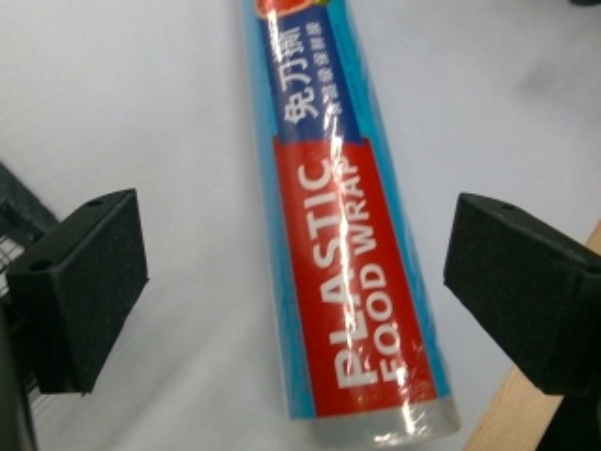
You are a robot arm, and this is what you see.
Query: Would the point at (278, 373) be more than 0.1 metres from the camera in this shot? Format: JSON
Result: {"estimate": true}
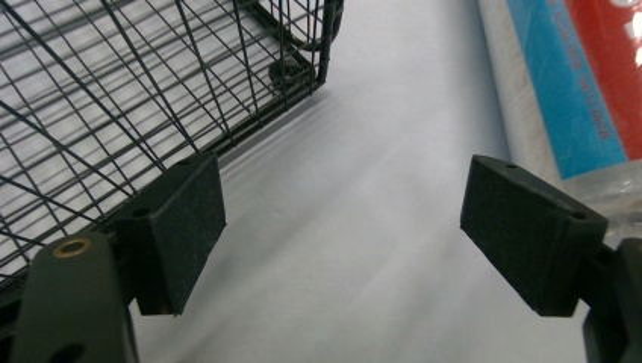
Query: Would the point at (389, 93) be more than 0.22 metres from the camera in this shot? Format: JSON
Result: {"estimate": false}
